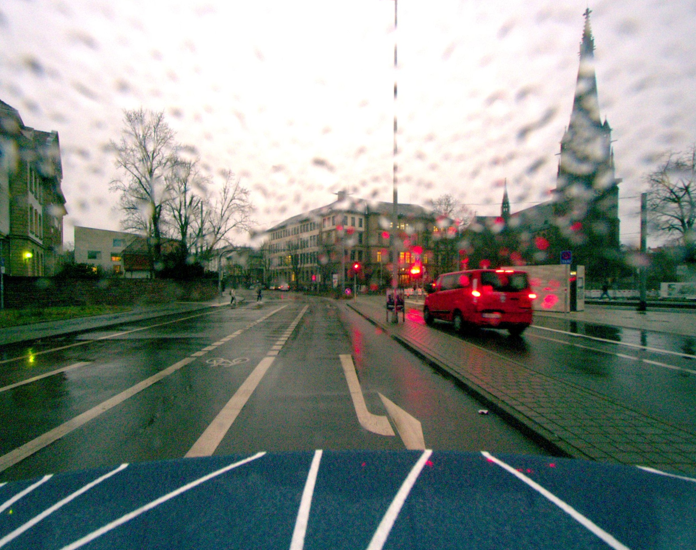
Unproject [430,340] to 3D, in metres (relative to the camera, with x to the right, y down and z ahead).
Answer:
(2.21, 1.80, 9.06)

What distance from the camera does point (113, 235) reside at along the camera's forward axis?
245 ft

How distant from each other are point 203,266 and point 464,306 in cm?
2897

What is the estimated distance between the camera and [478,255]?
223ft

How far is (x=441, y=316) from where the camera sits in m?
11.7

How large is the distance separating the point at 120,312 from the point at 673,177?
66203 millimetres

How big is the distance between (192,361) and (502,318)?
26.0 ft

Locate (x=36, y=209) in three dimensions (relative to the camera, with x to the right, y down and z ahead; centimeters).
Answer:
(-3474, -726, 3349)

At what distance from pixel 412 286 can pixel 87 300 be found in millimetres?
59682

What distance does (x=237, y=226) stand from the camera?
36.2 metres

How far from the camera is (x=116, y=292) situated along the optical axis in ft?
82.3

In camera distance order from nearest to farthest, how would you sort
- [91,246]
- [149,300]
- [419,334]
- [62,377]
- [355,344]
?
[62,377]
[355,344]
[419,334]
[149,300]
[91,246]

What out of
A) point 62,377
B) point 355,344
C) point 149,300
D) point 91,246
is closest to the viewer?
point 62,377

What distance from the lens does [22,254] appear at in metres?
28.6

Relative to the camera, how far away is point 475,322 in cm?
932

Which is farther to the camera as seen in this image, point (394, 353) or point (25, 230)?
point (25, 230)

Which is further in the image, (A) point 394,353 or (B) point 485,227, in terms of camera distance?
(B) point 485,227

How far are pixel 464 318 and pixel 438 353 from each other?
9.58ft

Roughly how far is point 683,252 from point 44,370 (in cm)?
6542

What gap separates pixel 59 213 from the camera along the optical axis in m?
48.3

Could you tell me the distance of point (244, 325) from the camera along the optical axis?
46.2ft

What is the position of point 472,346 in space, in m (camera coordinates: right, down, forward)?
(3.29, 1.94, 8.95)

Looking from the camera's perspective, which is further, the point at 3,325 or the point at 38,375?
the point at 3,325
